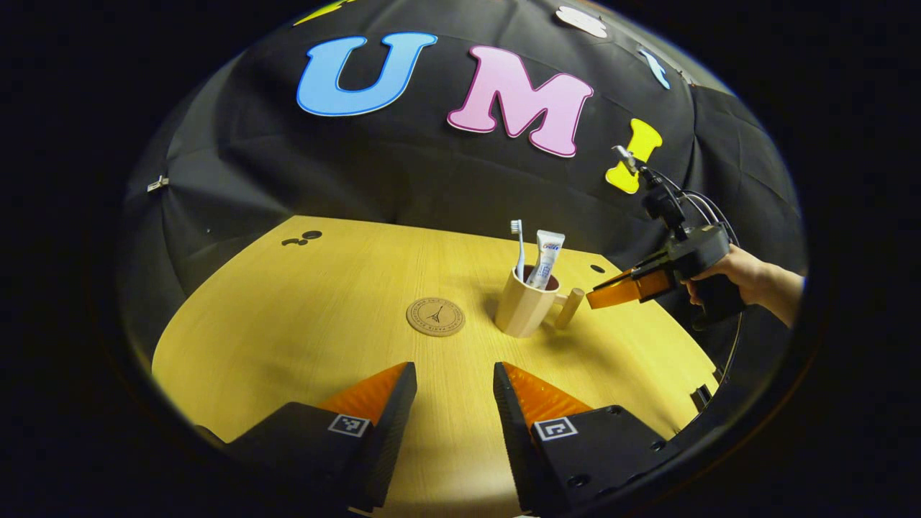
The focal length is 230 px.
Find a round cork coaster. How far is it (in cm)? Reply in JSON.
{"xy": [436, 319], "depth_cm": 33.6}
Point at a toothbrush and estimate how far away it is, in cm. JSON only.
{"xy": [519, 268], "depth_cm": 33.5}
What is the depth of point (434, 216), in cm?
63.0
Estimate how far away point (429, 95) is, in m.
0.39
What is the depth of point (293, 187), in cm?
48.3
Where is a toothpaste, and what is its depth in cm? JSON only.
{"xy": [548, 238], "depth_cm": 30.6}
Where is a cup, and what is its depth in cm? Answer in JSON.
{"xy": [526, 303], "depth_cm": 30.5}
